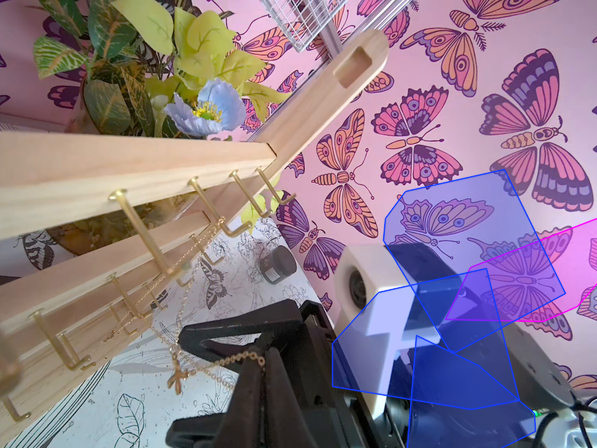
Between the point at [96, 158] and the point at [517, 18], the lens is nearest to the point at [96, 158].
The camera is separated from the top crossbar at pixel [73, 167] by 60 mm.
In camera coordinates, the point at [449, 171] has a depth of 656 mm.
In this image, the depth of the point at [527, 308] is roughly 631 mm.
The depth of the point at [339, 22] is 610 mm.
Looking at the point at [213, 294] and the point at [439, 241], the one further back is the point at [439, 241].
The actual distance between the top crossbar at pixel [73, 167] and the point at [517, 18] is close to 828 mm.
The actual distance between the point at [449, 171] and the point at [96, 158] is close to 727 mm.
